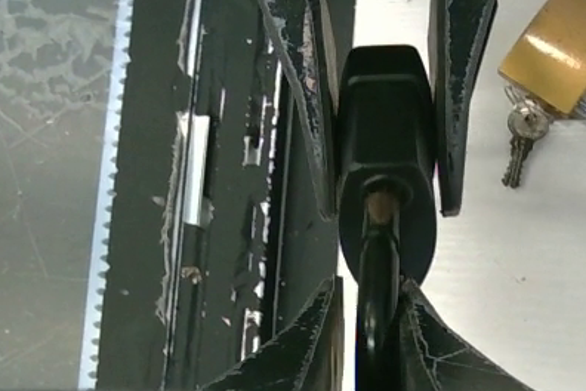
| the brass padlock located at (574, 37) lateral side vs the fingertips | Right. |
| gripper tip distance to the key located at (529, 122) | 19.3 centimetres. |
